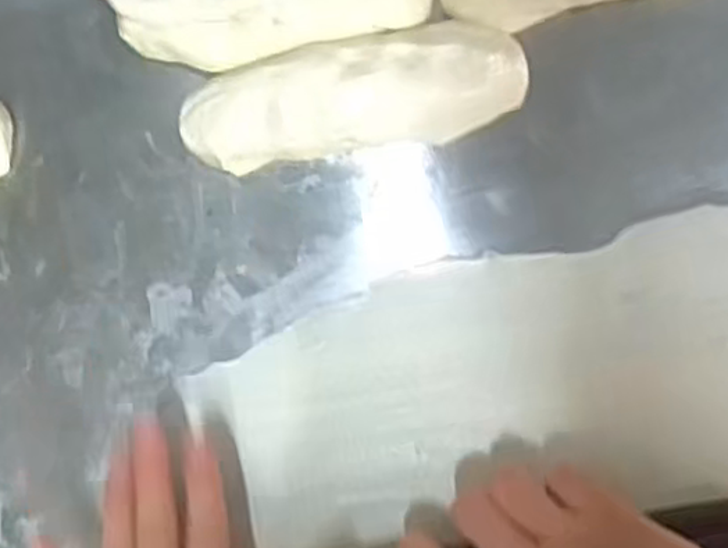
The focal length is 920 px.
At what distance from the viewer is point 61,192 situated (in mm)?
476

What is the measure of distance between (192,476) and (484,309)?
0.159 metres

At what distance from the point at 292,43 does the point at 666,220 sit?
0.196 meters

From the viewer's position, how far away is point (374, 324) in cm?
45.4

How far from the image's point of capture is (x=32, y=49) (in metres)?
0.482

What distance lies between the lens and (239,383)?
0.455 meters

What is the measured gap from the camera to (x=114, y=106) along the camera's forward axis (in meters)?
0.475

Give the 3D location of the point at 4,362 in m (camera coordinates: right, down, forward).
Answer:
(-0.183, 0.045, 0.471)

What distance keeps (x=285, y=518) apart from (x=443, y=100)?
21.3 cm

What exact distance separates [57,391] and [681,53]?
1.151 ft

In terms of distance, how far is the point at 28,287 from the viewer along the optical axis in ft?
1.554

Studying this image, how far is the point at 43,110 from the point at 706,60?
0.333 metres

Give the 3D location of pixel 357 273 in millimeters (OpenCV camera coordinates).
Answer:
(-3, 0, 458)

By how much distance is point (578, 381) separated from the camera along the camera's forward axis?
1.434ft

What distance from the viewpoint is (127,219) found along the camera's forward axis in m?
0.470

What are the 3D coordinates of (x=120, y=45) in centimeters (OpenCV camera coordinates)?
(-12.4, -11.6, 47.4)

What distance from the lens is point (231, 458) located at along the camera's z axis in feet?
1.488

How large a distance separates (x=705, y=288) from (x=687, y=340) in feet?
0.085
